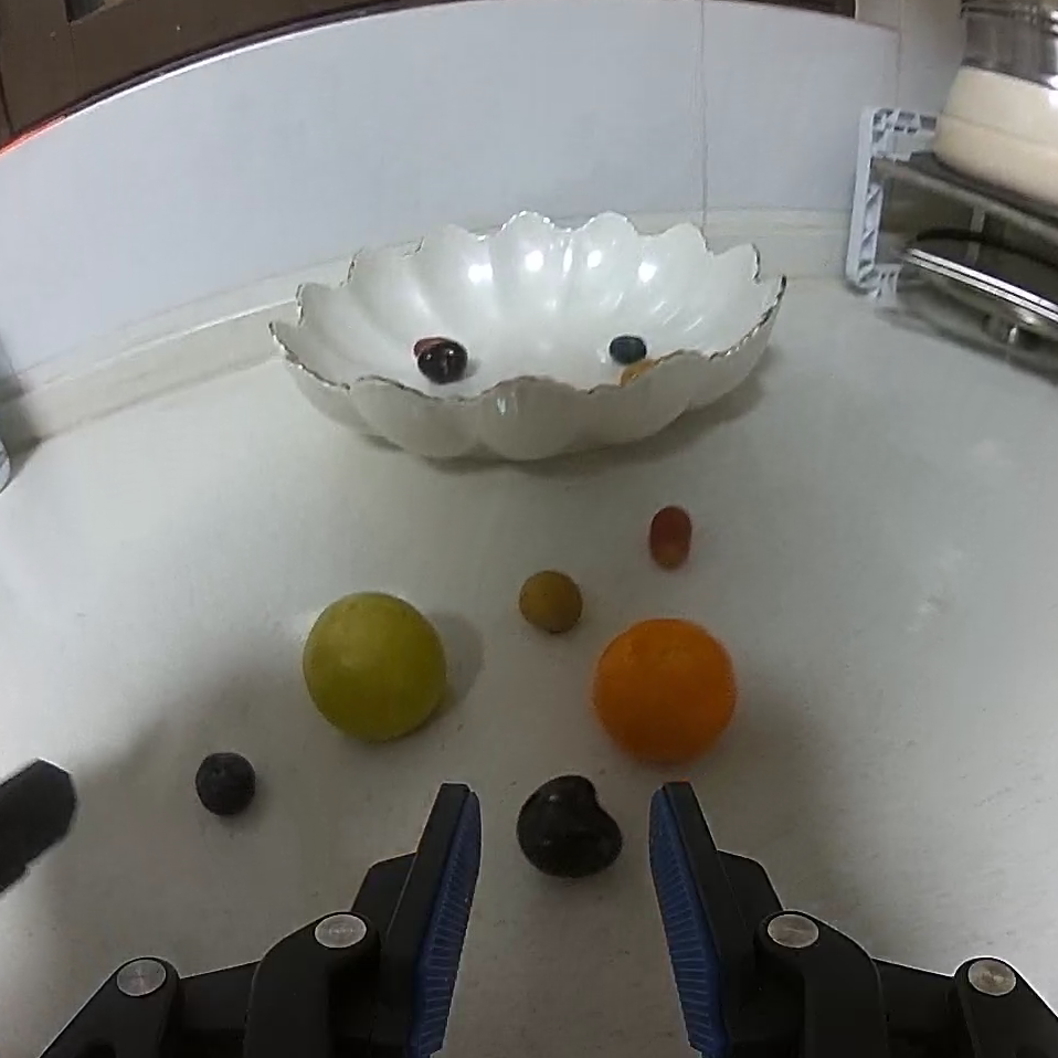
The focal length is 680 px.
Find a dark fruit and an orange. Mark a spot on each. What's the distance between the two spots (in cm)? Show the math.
Dark fruit: pixel (569, 834), depth ≈ 17.8 cm
Orange: pixel (662, 685), depth ≈ 19.8 cm
Offset across the image ≈ 4.8 cm
Depth offset = 19.8 - 17.8 = 2.0 cm
Straight-line distance = √(offset across the image² + depth offset²) = √(4.8² + 2.0²) = 5.2 cm
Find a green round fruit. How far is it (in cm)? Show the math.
Location: (373, 654)
Edges: (321, 614), (427, 720)
Apparent span = √((427 - 321)² + (720 - 614)²) = 150 px
True span ≈ 4.9 cm
Distance = focal length · true span / apparent span = 680 · 4.9 / 150 = 22.2 cm
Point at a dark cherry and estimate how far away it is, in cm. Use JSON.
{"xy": [441, 360], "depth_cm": 37.2}
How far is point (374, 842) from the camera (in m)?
0.202
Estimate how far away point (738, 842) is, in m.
0.194
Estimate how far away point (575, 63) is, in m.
0.370
